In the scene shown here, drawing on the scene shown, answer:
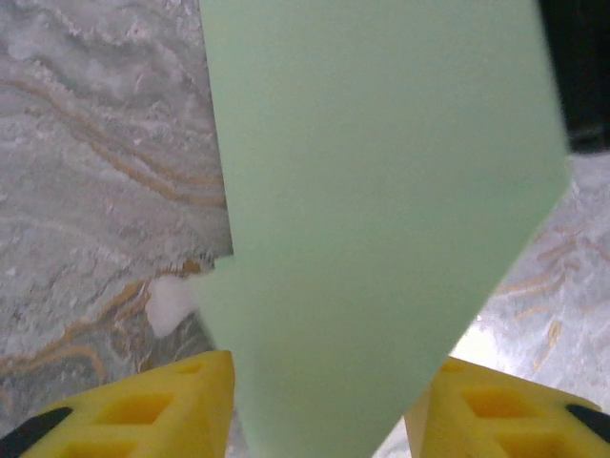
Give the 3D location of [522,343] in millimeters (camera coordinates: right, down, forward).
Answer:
(88, 47, 152)

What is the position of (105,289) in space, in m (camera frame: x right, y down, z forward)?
(-0.064, 0.019, 0.116)

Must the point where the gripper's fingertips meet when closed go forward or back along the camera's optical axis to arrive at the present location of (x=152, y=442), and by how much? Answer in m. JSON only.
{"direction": "back", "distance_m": 0.039}

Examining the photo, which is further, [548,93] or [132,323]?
[132,323]

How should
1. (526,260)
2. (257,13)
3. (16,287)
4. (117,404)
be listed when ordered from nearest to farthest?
1. (117,404)
2. (16,287)
3. (257,13)
4. (526,260)

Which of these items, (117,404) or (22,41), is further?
(22,41)

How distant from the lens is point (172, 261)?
0.12m

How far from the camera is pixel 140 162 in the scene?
0.396 feet

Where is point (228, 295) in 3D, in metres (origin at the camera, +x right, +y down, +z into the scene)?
(-0.027, 0.022, 0.125)

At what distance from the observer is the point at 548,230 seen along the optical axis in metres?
0.16

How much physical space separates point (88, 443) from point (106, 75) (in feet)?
0.35

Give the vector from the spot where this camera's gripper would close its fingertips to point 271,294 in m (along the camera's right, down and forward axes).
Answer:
(-0.014, -0.013, 0.033)

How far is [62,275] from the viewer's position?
11.3 cm

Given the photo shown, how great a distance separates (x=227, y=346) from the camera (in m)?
0.12

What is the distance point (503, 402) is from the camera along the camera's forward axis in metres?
0.07

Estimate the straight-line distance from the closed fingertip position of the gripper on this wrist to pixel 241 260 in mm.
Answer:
48

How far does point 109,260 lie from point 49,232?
0.02 meters

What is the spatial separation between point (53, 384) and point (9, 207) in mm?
55

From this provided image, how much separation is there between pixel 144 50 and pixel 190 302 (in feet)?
0.28

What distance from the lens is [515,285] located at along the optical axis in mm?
153

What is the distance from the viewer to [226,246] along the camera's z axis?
0.13m

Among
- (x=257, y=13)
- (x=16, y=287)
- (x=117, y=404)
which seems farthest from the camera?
(x=257, y=13)

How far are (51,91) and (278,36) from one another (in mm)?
75

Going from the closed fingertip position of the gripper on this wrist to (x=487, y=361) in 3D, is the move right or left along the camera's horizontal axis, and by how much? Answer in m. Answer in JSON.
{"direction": "right", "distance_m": 0.069}

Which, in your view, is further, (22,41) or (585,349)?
(585,349)

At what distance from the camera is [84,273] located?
0.12 meters
